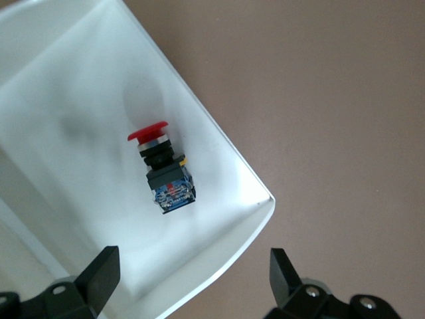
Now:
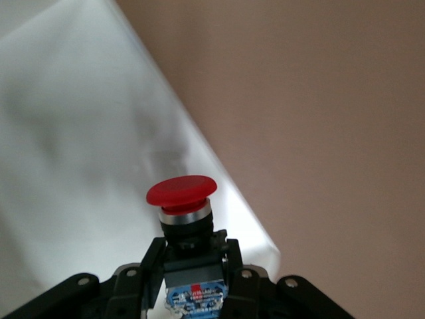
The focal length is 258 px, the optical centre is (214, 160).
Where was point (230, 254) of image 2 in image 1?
on the gripper
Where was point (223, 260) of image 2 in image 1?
moved
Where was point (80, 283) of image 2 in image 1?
on the gripper
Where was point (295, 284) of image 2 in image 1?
on the gripper
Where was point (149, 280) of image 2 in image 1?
on the gripper
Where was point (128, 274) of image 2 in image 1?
on the gripper
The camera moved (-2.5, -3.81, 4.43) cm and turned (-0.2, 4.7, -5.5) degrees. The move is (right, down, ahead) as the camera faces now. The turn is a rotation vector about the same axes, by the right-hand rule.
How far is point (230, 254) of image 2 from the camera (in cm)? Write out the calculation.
Same point in image 1: it moves with the camera, so can't triangulate
Depth ~ 13.7 cm
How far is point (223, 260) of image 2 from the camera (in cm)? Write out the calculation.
Same point in image 1: it moved, so can't triangulate
Depth ~ 14.0 cm
